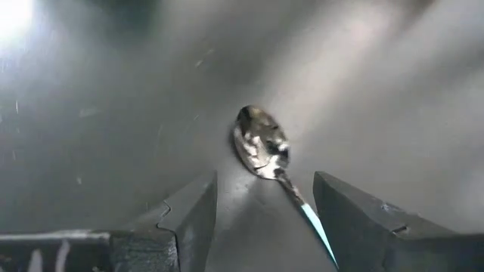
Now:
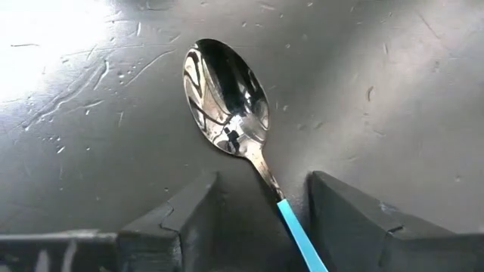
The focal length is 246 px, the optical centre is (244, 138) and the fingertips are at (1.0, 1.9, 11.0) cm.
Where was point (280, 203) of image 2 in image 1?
[304, 207]
